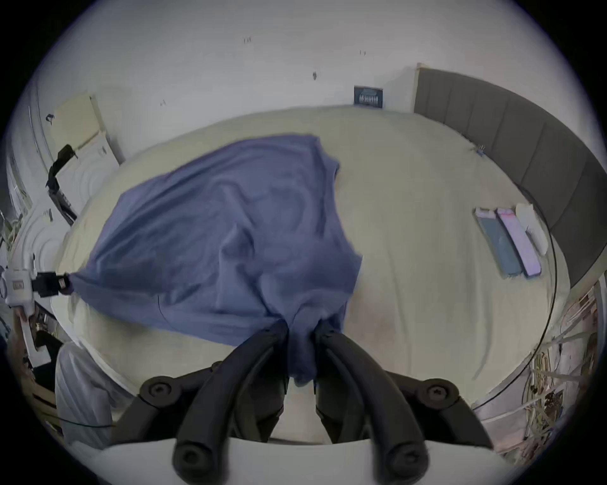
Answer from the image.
Q1. If I'm looking through this camera, how far away is point [224, 215]?
A1. Roughly 267 mm.

Q2. If I'm looking through this camera, how far away is point [201, 105]?
A2. Roughly 763 mm.

Q3. If I'm looking through this camera, how far away is point [353, 291]?
A3. Roughly 184 mm.

